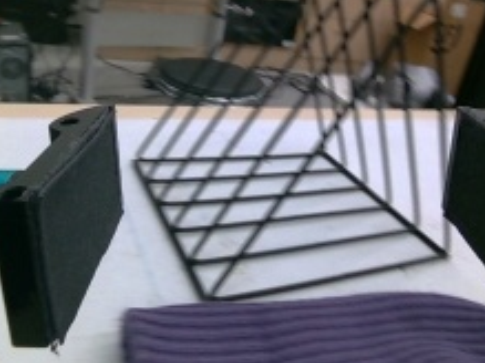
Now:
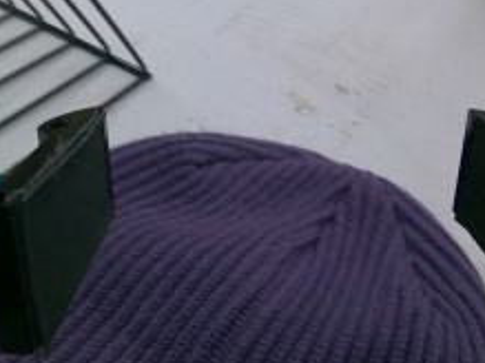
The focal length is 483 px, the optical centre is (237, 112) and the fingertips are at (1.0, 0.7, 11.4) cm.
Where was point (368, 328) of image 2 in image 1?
out of view
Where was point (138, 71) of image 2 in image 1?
[439, 249]
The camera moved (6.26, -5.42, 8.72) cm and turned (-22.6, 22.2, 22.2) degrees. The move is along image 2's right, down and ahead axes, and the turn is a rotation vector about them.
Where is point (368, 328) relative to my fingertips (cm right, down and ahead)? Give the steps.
Match in image 1: out of view, so can't triangulate
Estimated depth ≈ 15.3 cm
Right of the camera = (x - centre x) · depth / focal length = (368 - 237) · 15.3 / 483 = 4.1 cm
Down from the camera = (y - centre y) · depth / focal length = (328 - 112) · 15.3 / 483 = 6.8 cm
Offset = (right, down, depth) - fingertips = (4.1, 6.8, 15.3) - (1.0, 0.7, 11.4) = (3.1, 6.1, 3.9) cm
Would closing now pinch that exact spot? no
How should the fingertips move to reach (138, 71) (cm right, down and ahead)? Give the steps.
Match in image 1: (439, 249)
Lens distortion: small
Without the rotation = (439, 249) rotated by (22.6, -22.2, -22.2) degrees = (240, 10)
Shift in x = 240 - 138 = 102 px
Pixels from centre = 240 - 237 = 3 px
Depth = (focal length · move right - pixels from centre · move ahead) / shift = (483 · 6.26 - 3 · 8.72) / 102 = (3023.58 - 26.16) / 102 = 2997.42 / 102 = 29.4 cm
Right of the camera = (x - centre x) · depth / focal length = (138 - 237) · 29.4 / 483 = -6.0 cm
Down from the camera = (y - centre y) · depth / focal length = (71 - 112) · 29.4 / 483 = -2.5 cm
Offset = (right, down, depth) - fingertips = (-6.0, -2.5, 29.4) - (1.0, 0.7, 11.4) = (-7.0, -3.2, 18.0) cm
Would closing now pinch that exact spot? no
